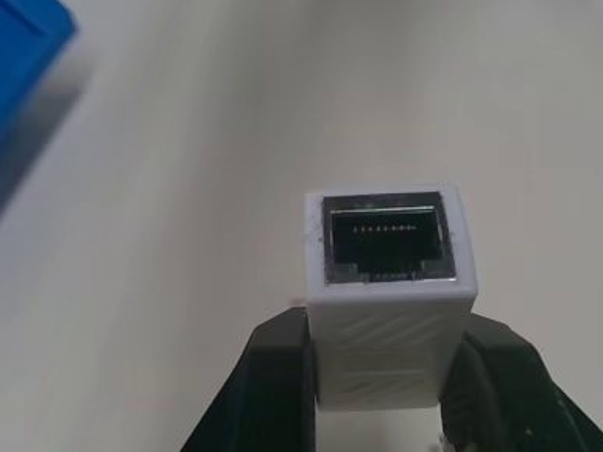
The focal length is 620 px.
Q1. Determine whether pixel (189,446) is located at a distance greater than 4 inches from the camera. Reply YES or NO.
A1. NO

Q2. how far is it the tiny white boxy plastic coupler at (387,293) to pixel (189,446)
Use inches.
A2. 1.1

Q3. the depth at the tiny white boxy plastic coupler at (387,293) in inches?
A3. 2.9

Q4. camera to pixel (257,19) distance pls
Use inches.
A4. 10.4

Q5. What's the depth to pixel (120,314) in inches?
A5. 6.7

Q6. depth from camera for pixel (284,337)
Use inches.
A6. 3.3

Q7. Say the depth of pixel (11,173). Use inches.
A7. 8.3

